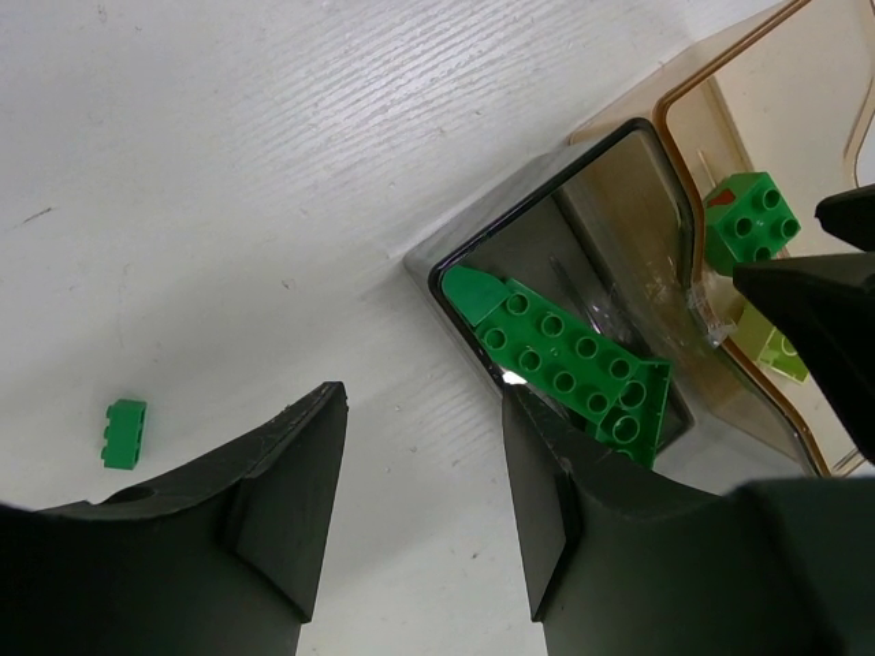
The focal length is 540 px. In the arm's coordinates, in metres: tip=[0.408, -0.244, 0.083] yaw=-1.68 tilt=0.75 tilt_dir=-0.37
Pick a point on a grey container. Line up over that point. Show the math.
Grey container: pixel (588, 205)
Where the gripper would land: (387, 349)
Gap right in the image ≈ 0.083 m
Gap up in the image ≈ 0.056 m
Image right, in the arm's axes = (cos(yaw), sin(yaw)) = (cos(-1.68), sin(-1.68)) = (-0.109, -0.994)
Image up, in the arm's axes = (-sin(yaw), cos(yaw)) = (0.994, -0.109)
Move = gap right * image right + gap up * image up = 0.083 * (-0.109, -0.994) + 0.056 * (0.994, -0.109) = (0.047, -0.089) m
Target = tip + move = (0.408, -0.244) + (0.047, -0.089) = (0.455, -0.333) m
Length of the move = sqrt(0.047^2 + (-0.089)^2) = 0.101 m
Lined up before the move (within 0.02 m)? 0.101 >= 0.02, so no
